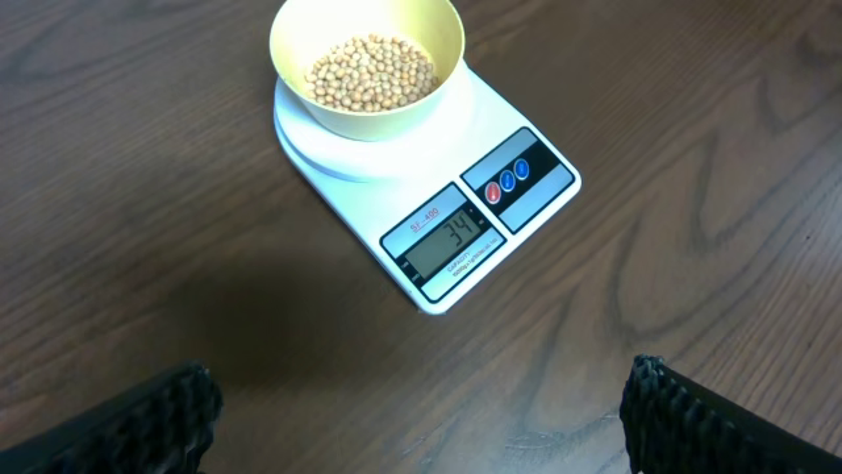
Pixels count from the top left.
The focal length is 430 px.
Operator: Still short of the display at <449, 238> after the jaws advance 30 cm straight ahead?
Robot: No.
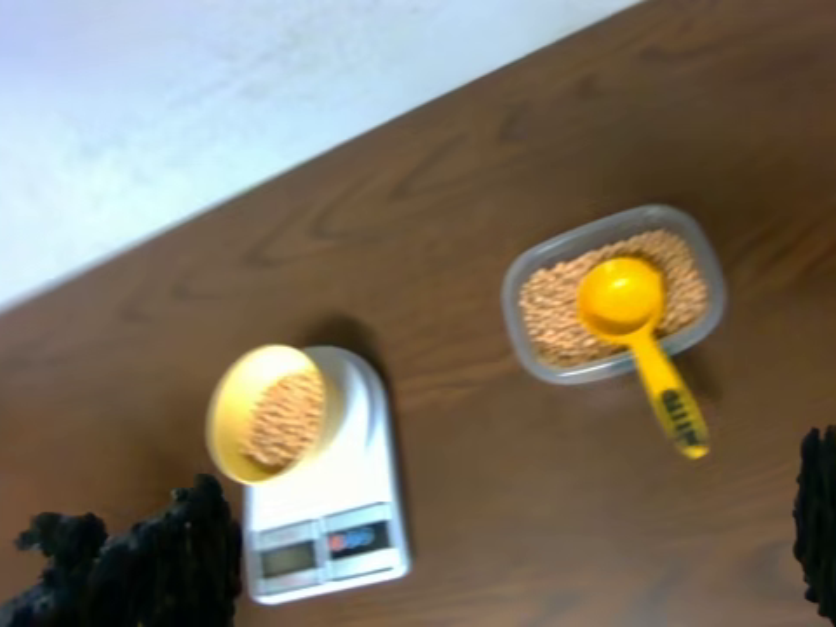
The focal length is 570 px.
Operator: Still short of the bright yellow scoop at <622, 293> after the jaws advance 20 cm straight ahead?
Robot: Yes.
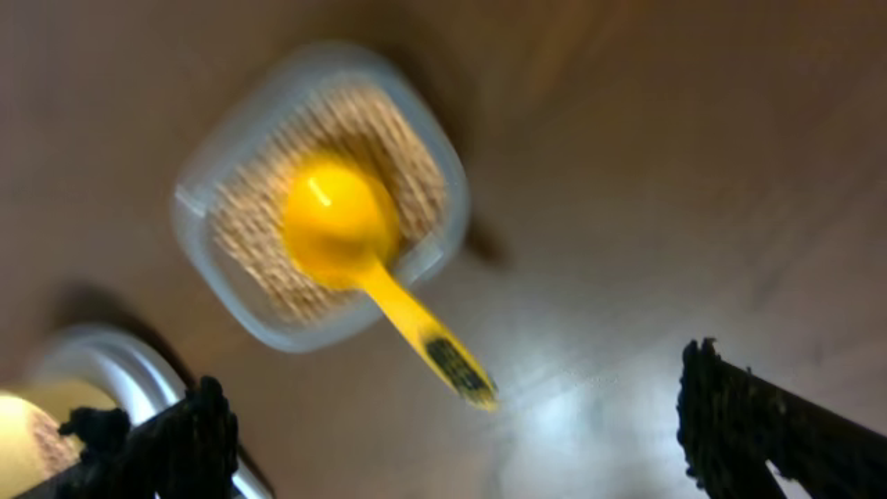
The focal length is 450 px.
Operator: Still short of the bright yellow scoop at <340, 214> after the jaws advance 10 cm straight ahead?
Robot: Yes.
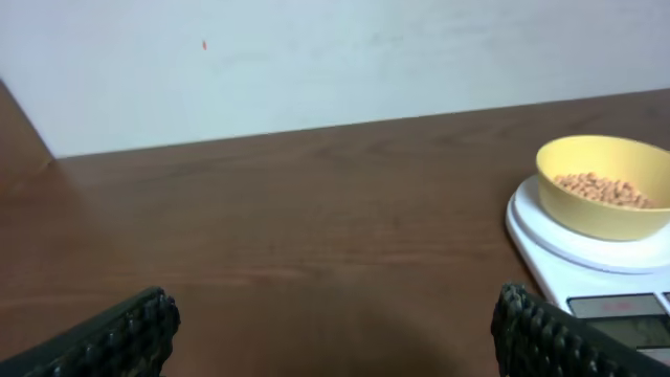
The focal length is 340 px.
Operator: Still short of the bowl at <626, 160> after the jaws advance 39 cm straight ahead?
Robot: No.
